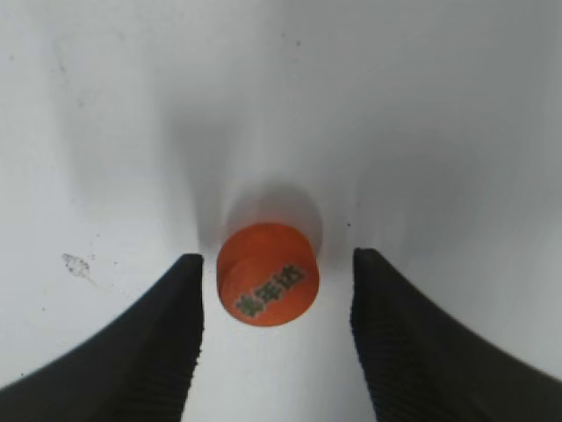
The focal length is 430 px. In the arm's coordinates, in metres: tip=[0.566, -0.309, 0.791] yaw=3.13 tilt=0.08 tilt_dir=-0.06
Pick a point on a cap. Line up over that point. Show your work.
Cap: at (268, 285)
Going straight down, the gripper lands at: (278, 285)
Offset right in the image ≈ -0.002 m
Offset up in the image ≈ 0.004 m
Image right, in the arm's axes = (cos(yaw), sin(yaw)) = (cos(3.13), sin(3.13)) = (-1.000, 0.012)
Image up, in the arm's axes = (-sin(yaw), cos(yaw)) = (-0.012, -1.000)
Move = offset right × image right + offset up × image up = -0.002 × (-1.000, 0.012) + 0.004 × (-0.012, -1.000) = (0.002, -0.004) m
New position = tip + move = (0.566, -0.309) + (0.002, -0.004) = (0.568, -0.313) m
Distance to move = √(0.002² + (-0.004)²) = 0.004 m
Already lined up (within 0.02 m)? 0.004 < 0.02, so yes
